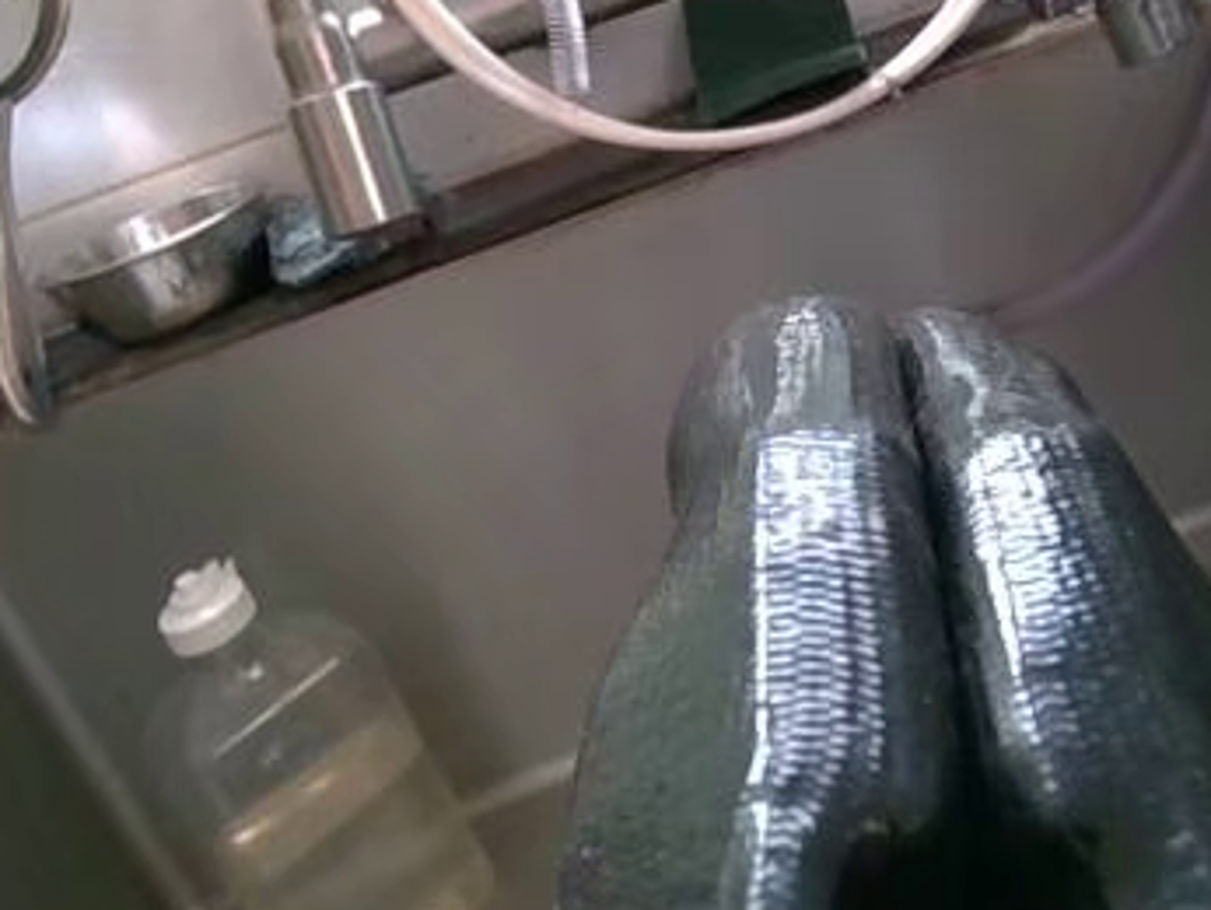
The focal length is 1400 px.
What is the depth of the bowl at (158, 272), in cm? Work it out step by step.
Physical span ≈ 7.4 cm
Opposite edges: (77, 313), (265, 220)
Span in pixels = √((265 − 77)² + (313 − 220)²) = 210 px
Depth = focal length × physical span / span in pixels = 1400 × 7.4 / 210 = 49.3 cm
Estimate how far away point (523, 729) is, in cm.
56.8
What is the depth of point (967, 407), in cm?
7.9
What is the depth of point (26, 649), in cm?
51.8
